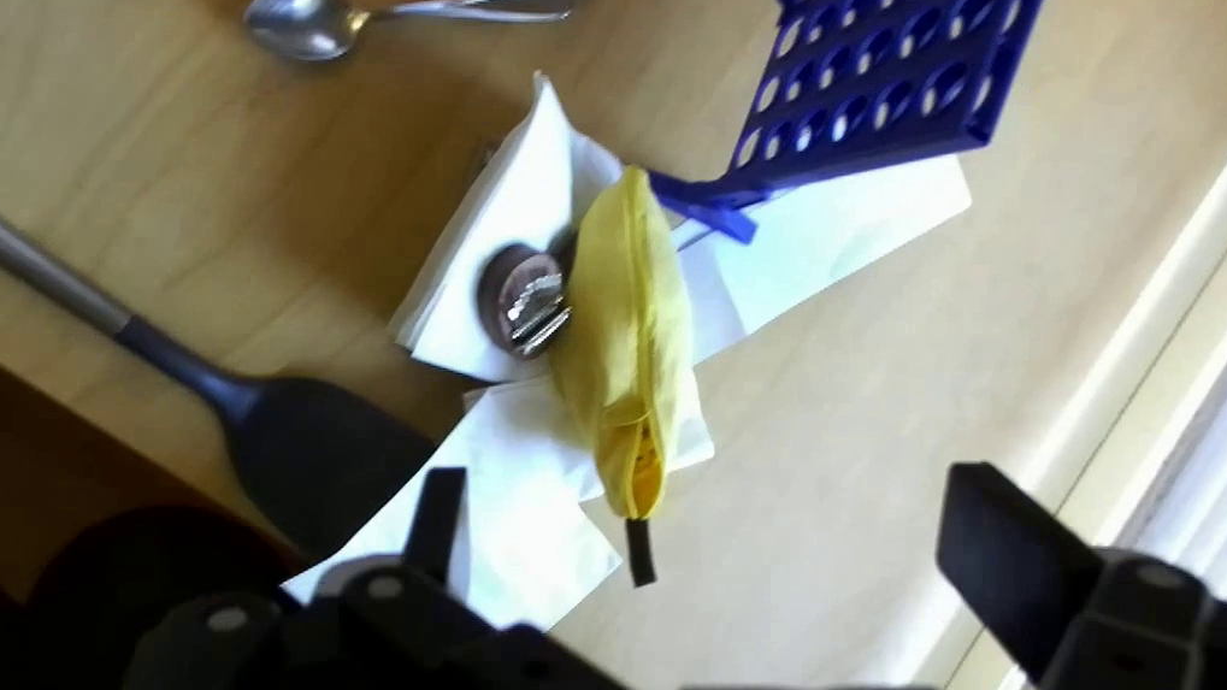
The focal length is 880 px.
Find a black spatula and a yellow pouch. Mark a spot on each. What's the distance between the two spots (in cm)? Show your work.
Black spatula: at (317, 453), depth ≈ 50.2 cm
Yellow pouch: at (627, 310), depth ≈ 51.6 cm
Difference in the image plane ≈ 19.6 cm
Depth difference = 51.6 - 50.2 = 1.4 cm
Total distance = sqrt(difference in the image plane^2 + depth difference^2) = sqrt(19.6^2 + 1.4^2) = 19.6 cm
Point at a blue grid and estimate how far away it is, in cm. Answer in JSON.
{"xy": [883, 80], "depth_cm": 41.8}
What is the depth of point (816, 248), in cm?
61.9
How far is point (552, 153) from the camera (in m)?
0.485
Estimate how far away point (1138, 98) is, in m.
0.700
